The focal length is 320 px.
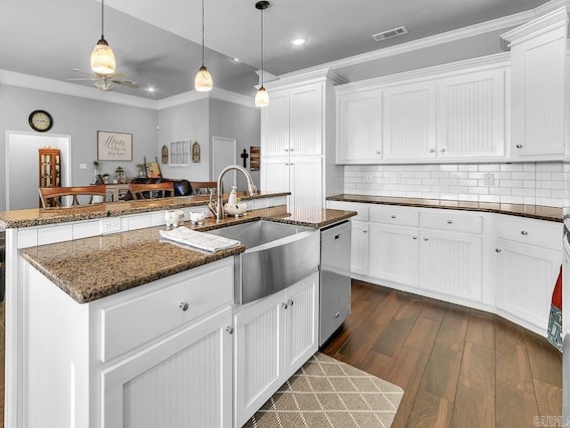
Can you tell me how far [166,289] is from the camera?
112 cm

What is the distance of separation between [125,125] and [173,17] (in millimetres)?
5135

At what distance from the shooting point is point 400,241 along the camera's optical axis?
3.42 m

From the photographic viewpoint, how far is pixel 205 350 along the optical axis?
128cm

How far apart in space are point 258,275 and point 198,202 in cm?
91

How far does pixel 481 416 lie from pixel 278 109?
381cm

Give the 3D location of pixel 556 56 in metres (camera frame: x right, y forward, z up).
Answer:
(2.08, 2.55, 1.21)

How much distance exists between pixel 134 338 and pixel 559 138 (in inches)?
124

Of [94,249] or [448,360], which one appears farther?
[448,360]

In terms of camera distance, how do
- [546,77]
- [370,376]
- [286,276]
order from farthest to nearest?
1. [546,77]
2. [370,376]
3. [286,276]

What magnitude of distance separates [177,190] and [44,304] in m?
4.60

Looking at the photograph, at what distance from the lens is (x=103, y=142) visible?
23.2ft

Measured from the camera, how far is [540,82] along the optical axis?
2.67m

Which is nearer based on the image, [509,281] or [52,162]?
[509,281]

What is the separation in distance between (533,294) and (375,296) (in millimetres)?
1268

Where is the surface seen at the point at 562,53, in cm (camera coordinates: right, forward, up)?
(211, 253, 122)

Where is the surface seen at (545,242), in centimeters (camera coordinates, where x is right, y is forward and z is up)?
(192, 245, -21)

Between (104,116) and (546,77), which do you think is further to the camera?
(104,116)

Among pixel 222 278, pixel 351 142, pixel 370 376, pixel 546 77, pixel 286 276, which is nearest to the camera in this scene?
pixel 222 278

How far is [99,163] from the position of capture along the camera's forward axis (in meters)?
7.03

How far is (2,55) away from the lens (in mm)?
4803

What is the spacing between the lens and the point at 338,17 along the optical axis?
3002 mm

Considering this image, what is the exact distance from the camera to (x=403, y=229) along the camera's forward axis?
3.39 m
